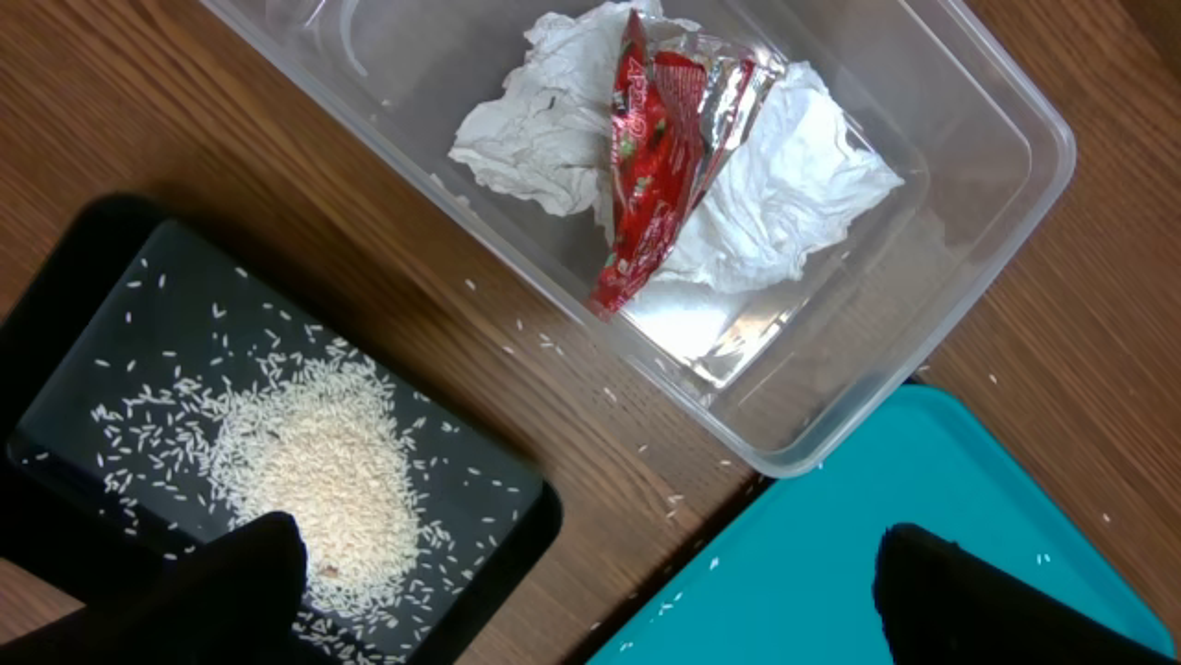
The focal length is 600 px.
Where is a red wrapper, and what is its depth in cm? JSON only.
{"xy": [694, 82], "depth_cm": 24.1}
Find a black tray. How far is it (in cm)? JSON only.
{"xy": [124, 246], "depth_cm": 30.3}
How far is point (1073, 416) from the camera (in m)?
0.374
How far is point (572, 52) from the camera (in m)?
0.286
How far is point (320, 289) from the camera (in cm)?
32.1
